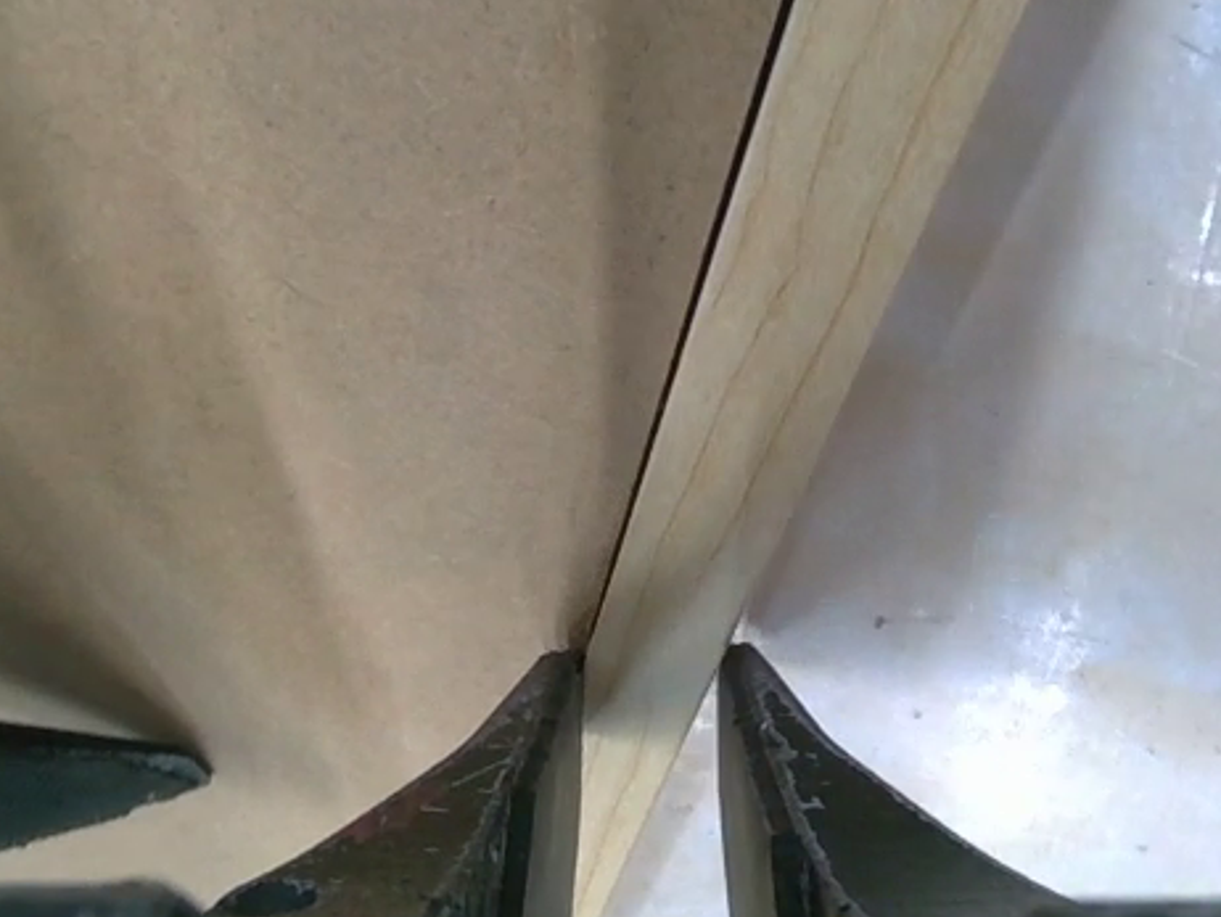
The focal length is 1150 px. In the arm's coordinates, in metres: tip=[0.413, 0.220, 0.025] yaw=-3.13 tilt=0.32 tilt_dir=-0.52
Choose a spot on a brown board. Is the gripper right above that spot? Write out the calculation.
Brown board: pixel (141, 194)
Going straight down, the gripper lands at: (652, 661)
Error right in the image ≈ -0.053 m
Error up in the image ≈ 0.061 m
Image right, in the arm's axes = (cos(yaw), sin(yaw)) = (cos(-3.13), sin(-3.13)) = (-1.000, -0.012)
Image up, in the arm's axes = (-sin(yaw), cos(yaw)) = (0.012, -1.000)
Move = error right * image right + error up * image up = -0.053 * (-1.000, -0.012) + 0.061 * (0.012, -1.000) = (0.054, -0.060) m
New position = tip + move = (0.413, 0.220) + (0.054, -0.060) = (0.467, 0.160) m
Distance to move = sqrt(0.054^2 + (-0.060)^2) = 0.081 m
Lined up (within 0.02 m)? 0.081 >= 0.02, so no
